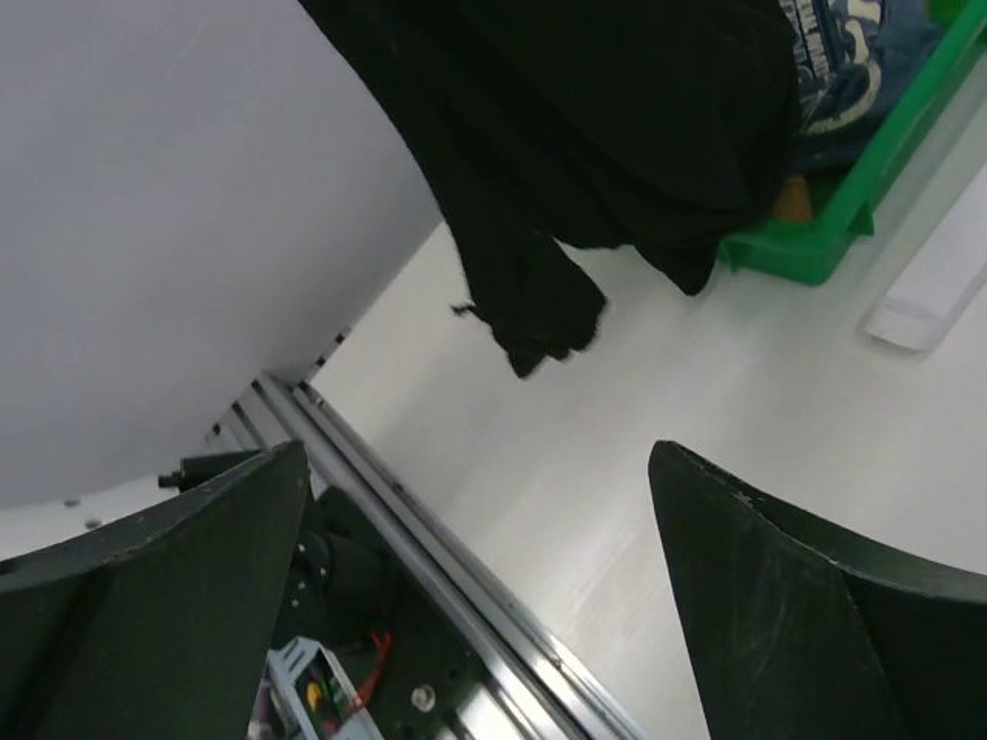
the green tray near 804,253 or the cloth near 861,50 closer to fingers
the green tray
